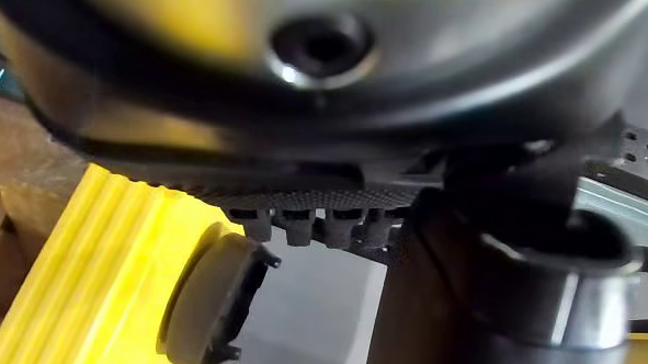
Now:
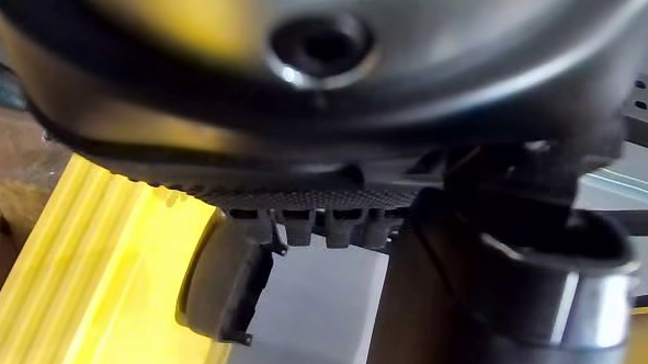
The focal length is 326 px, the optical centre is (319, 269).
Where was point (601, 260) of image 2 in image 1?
on the gripper
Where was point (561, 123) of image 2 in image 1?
on the gripper
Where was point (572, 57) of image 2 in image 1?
on the gripper
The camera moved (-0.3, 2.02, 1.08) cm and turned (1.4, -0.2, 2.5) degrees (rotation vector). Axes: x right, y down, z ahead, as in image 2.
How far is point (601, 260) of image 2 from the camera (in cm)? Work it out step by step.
In image 1: it moves with the camera, so can't triangulate
Estimated depth ≈ 4.2 cm
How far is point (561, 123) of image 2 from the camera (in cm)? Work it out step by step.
In image 1: it moves with the camera, so can't triangulate
Estimated depth ≈ 4.7 cm
